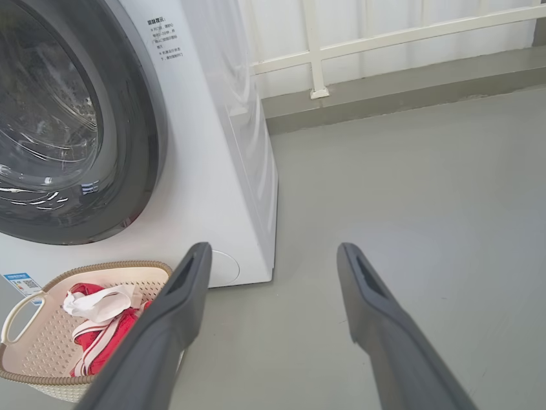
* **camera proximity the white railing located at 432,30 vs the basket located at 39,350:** the basket
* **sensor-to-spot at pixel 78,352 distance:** 590 millimetres
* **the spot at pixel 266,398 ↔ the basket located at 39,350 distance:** 406 millimetres
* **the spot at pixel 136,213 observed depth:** 471 millimetres
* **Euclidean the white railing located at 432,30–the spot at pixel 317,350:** 1091 millimetres
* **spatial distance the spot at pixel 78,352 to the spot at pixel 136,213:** 338 millimetres
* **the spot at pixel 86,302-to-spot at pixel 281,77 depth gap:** 675 millimetres
